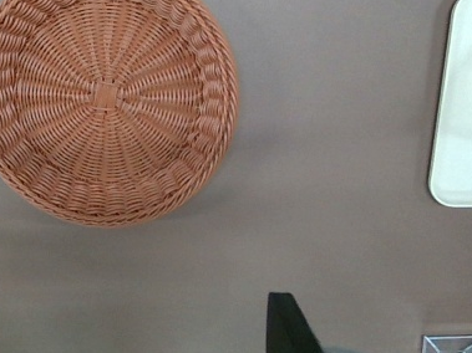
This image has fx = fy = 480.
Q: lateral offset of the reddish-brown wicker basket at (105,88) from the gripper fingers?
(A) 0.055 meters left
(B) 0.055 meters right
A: (A)
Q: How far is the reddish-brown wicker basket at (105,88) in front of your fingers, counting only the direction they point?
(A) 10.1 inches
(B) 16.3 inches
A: (B)
